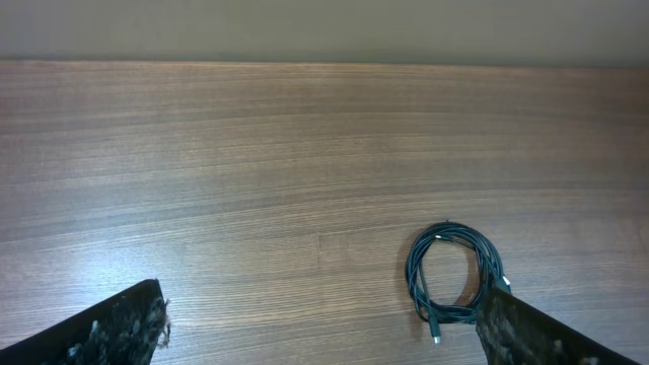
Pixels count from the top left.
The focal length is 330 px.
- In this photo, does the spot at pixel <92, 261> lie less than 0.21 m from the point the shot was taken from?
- No
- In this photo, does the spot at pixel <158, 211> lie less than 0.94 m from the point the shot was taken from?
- Yes
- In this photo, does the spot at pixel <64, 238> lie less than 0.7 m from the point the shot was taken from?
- Yes
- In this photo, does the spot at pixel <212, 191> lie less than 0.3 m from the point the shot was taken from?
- No
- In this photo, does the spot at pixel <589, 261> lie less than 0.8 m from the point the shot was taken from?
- Yes
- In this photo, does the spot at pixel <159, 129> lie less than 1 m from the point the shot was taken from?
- Yes
